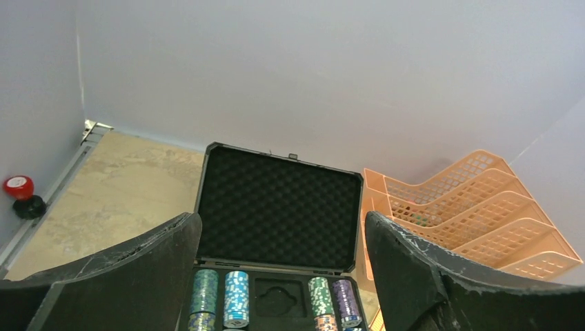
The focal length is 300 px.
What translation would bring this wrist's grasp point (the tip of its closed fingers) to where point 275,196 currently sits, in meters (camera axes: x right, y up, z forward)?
(-0.034, -0.031, 0.439)

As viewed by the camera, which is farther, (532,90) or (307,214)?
(532,90)

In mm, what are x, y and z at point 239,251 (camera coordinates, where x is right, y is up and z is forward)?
(-107, -153, 545)

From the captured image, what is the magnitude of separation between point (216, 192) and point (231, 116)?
257mm

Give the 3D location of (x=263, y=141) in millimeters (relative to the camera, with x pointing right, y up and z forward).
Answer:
(-88, 73, 792)

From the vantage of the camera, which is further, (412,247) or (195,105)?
(195,105)

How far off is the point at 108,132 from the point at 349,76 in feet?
1.95

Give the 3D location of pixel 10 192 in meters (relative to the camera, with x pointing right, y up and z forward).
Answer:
(-0.470, -0.040, 0.481)

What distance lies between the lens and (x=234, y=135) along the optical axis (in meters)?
0.77

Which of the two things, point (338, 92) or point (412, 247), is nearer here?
point (412, 247)

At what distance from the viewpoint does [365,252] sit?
681 millimetres

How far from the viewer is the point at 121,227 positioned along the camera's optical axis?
54.8 cm

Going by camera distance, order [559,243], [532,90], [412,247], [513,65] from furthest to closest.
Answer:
[532,90] > [513,65] > [559,243] > [412,247]

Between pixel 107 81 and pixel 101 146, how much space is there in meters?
0.15

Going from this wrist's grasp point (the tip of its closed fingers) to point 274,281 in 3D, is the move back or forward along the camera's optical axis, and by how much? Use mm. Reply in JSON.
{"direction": "forward", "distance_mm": 392}

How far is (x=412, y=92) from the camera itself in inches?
28.55

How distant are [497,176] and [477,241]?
0.618 feet

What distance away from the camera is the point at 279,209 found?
1.926 feet

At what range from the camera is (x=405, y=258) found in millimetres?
93

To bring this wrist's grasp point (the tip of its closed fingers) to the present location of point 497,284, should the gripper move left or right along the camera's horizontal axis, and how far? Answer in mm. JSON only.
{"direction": "right", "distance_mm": 49}

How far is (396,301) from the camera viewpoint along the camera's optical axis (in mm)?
102

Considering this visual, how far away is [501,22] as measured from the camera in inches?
24.80

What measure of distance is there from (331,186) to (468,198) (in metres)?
0.41

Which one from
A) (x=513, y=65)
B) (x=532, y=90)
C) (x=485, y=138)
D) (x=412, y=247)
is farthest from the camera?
(x=485, y=138)

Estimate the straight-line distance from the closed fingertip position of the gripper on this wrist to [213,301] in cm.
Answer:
37.6

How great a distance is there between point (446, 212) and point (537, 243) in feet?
0.72

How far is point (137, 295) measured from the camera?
8.8 cm
